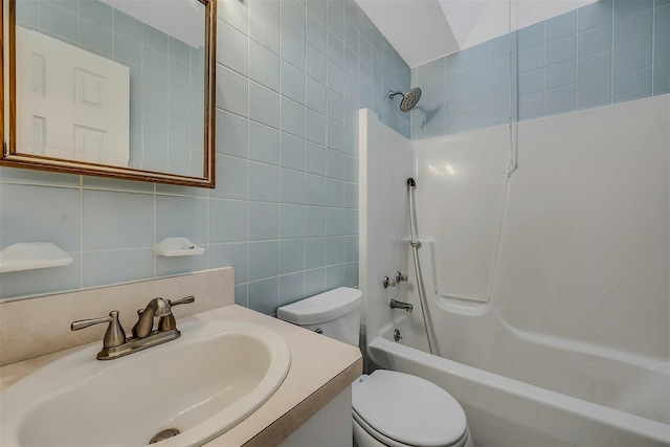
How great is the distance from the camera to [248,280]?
3.10 feet

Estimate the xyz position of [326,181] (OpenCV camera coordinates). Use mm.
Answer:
(-42, -198, 1275)

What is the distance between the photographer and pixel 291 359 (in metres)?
0.56

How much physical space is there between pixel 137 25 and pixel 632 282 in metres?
2.23

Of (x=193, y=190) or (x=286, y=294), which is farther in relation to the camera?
(x=286, y=294)

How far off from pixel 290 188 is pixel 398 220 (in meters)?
0.95

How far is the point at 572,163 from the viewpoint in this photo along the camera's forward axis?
4.88 ft

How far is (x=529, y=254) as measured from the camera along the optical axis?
158cm

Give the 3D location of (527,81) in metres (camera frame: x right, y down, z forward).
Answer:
(1.23, -0.91, 1.72)

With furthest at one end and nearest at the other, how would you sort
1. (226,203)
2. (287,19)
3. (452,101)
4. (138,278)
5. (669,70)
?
1. (452,101)
2. (669,70)
3. (287,19)
4. (226,203)
5. (138,278)

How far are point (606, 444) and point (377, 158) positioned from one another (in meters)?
1.45

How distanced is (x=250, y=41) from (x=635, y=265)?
6.58 ft

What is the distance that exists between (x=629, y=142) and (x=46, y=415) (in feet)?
7.38

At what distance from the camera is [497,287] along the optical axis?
1646 millimetres

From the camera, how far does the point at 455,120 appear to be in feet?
6.46

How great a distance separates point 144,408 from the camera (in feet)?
1.81

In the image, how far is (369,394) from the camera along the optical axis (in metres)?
1.05

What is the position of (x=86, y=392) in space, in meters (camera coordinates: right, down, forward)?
(-0.44, 0.30, 0.48)

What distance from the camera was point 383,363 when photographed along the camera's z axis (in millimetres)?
1347

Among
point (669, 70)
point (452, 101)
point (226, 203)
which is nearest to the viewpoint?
point (226, 203)

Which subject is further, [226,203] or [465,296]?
[465,296]

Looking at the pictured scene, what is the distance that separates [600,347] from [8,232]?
88.5 inches

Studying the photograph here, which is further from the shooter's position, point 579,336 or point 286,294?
point 579,336
